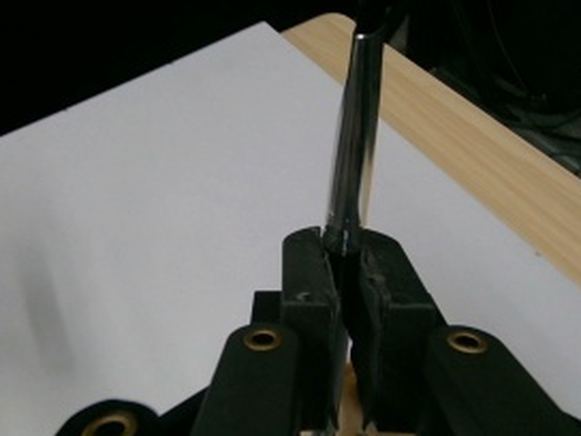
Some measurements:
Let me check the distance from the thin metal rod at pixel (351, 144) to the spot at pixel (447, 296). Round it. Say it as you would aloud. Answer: ten inches
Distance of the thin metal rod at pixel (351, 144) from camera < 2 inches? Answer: no
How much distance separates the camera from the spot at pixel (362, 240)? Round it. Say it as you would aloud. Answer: four inches
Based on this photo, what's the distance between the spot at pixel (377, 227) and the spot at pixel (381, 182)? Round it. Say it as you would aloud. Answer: two inches
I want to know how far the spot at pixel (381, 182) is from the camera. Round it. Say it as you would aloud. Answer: fifteen inches
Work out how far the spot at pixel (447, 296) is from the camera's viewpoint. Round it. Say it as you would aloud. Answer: twelve inches
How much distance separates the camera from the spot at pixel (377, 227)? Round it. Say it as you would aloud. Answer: fourteen inches
